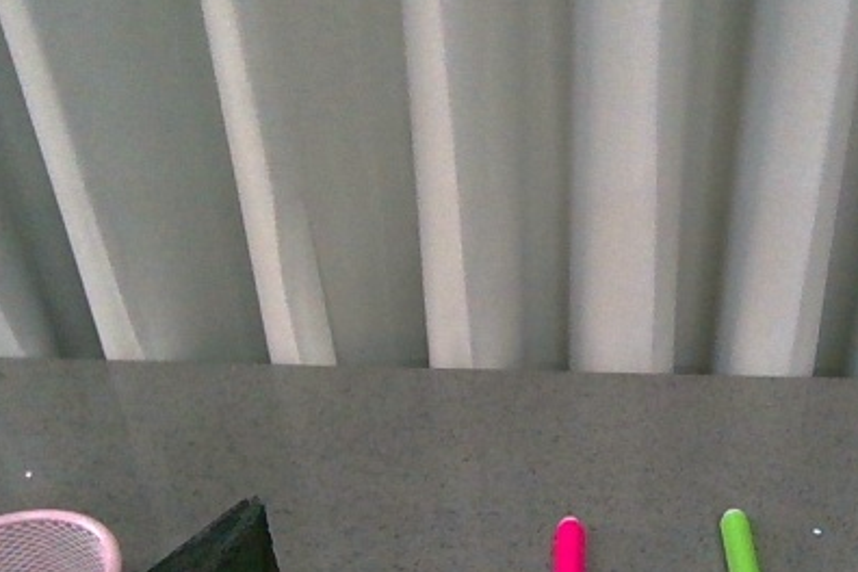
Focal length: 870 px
Question: Find the gripper-frame vertical offset from the pointing axis to the pink pen at (568, 551). Give it in centimeters. Spell it out.
Answer: down: twenty-six centimetres

